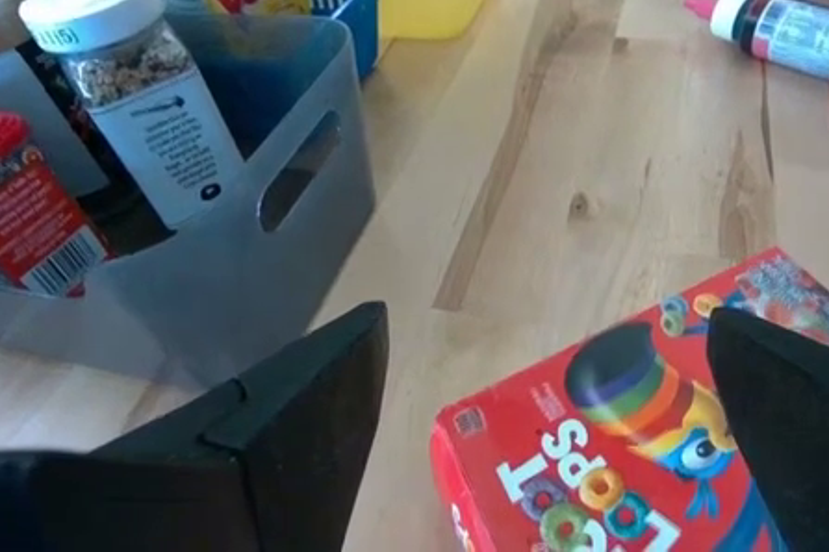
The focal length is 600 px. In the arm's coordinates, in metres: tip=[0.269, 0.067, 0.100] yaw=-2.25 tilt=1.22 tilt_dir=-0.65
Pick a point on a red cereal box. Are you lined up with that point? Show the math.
Red cereal box: at (638, 439)
Going straight down, the gripper lands at: (559, 485)
Gap right in the image ≈ 0.021 m
Gap up in the image ≈ 0.009 m
Image right, in the arm's axes = (cos(yaw), sin(yaw)) = (cos(-2.25), sin(-2.25)) = (-0.628, -0.778)
Image up, in the arm's axes = (-sin(yaw), cos(yaw)) = (0.778, -0.628)
Move = gap right * image right + gap up * image up = 0.021 * (-0.628, -0.778) + 0.009 * (0.778, -0.628) = (-0.006, -0.022) m
Target = tip + move = (0.269, 0.067) + (-0.006, -0.022) = (0.263, 0.045) m
Length of the move = sqrt((-0.006)^2 + (-0.022)^2) = 0.023 m
Lined up (within 0.02 m)? 0.023 >= 0.02, so no
